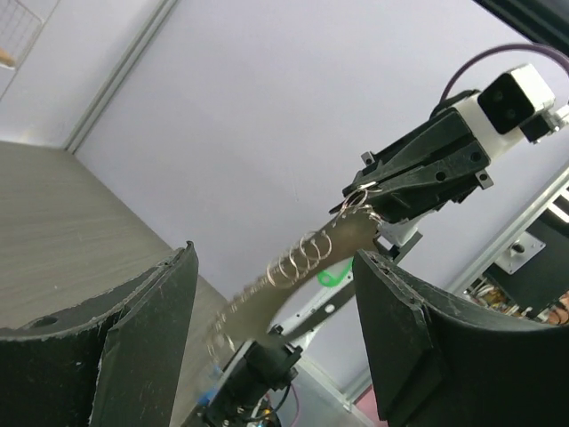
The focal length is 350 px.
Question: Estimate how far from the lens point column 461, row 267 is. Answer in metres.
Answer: Roughly 0.819 m.

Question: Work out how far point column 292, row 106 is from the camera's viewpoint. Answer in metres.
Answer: 0.870 m or so.

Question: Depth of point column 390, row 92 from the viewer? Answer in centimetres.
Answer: Maybe 82.7 cm.

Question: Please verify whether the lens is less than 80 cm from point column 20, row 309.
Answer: yes

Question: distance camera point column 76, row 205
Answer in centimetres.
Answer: Somewhere near 76.5 cm.

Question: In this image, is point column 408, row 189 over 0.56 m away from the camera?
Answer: no

